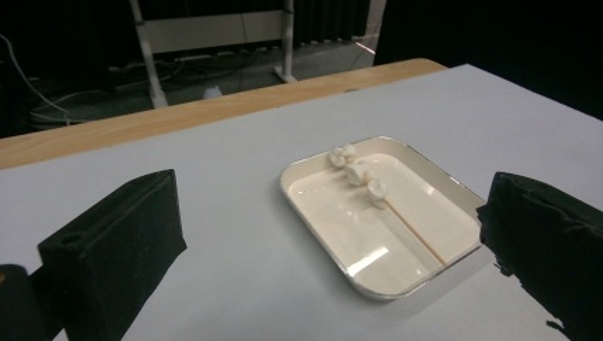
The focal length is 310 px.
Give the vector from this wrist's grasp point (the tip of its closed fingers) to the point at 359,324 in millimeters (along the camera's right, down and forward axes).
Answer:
(28, 93, 87)

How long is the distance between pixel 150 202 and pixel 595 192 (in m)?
0.416

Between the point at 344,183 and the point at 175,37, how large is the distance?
155.5 centimetres

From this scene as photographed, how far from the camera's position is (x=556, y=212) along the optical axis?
0.205 ft

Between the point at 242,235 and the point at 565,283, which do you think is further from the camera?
the point at 242,235

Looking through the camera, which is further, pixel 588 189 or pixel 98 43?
pixel 98 43

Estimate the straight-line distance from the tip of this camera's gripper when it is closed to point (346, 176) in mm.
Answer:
198

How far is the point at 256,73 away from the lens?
193.8cm

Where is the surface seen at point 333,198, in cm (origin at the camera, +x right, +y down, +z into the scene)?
(2.9, 2.5, 28.5)

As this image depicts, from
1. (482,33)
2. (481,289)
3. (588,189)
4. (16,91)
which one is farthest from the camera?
(16,91)

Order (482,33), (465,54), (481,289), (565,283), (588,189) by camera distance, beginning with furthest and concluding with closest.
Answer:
(465,54) > (482,33) > (588,189) > (481,289) > (565,283)

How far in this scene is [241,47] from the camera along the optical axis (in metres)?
2.101

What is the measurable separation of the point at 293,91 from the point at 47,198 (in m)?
0.336

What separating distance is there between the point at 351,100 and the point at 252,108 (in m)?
0.141

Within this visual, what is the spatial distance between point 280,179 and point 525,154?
0.297m

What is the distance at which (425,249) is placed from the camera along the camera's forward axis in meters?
0.248

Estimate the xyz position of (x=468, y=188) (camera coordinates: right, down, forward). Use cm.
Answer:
(16.8, 1.7, 30.9)

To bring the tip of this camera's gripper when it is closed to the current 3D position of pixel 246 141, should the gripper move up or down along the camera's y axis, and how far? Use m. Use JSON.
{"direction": "up", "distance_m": 0.041}

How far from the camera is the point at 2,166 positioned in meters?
0.315

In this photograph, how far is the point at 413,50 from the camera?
1229 millimetres

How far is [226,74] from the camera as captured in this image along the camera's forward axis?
6.234 feet

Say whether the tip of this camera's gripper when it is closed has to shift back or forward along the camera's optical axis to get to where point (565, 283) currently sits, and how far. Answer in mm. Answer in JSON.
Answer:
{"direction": "back", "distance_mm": 53}

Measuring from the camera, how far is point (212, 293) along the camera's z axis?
21.1cm

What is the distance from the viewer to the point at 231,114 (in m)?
0.423

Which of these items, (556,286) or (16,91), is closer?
(556,286)

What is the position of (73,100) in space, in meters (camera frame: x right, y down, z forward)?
(-1.178, -0.365, 1.579)
